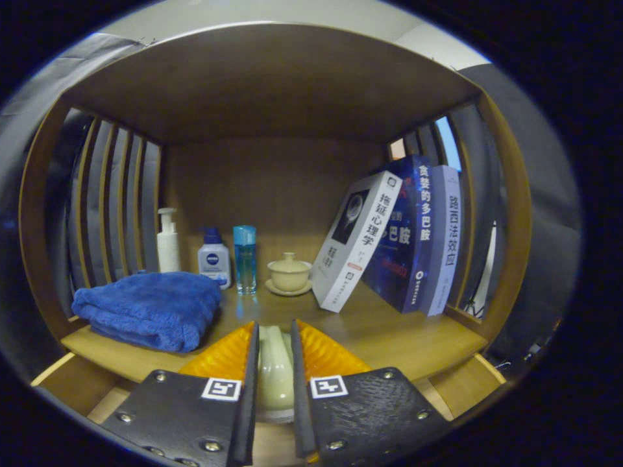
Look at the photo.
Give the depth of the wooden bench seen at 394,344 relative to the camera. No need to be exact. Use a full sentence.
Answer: The depth of the wooden bench seen at 394,344 is 21 cm.
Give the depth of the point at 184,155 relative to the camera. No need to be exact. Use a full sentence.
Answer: The depth of the point at 184,155 is 39 cm.
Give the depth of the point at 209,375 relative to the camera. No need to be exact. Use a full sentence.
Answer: The depth of the point at 209,375 is 6 cm.
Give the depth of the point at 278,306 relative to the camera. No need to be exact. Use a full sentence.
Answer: The depth of the point at 278,306 is 31 cm.
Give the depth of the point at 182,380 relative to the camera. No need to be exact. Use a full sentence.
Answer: The depth of the point at 182,380 is 5 cm.
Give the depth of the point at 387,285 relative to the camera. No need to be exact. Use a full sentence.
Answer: The depth of the point at 387,285 is 34 cm.
